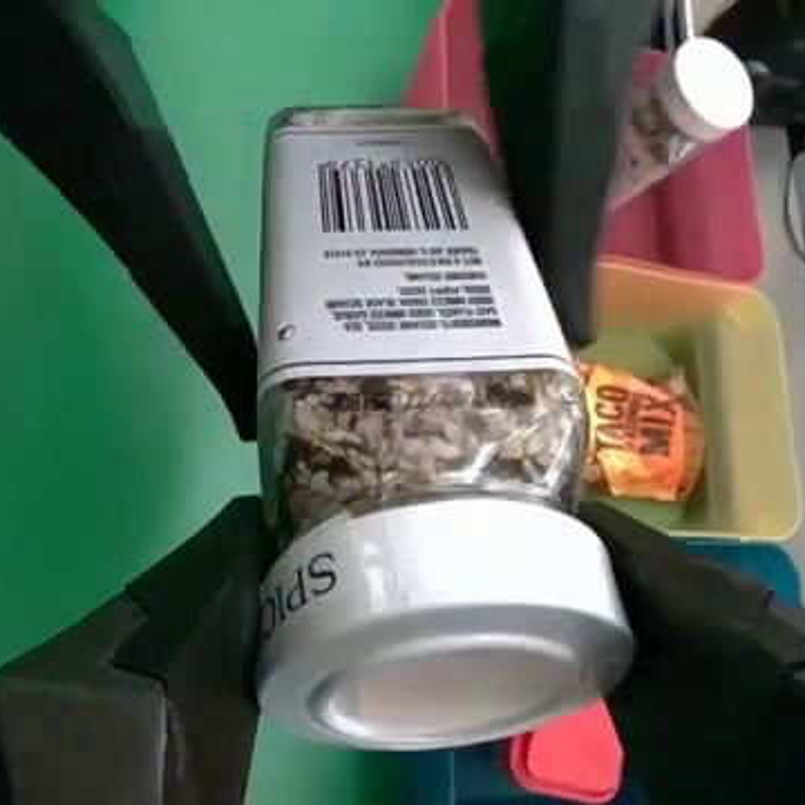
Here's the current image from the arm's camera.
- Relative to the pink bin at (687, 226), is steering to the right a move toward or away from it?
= toward
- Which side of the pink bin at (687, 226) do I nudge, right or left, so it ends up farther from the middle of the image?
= left
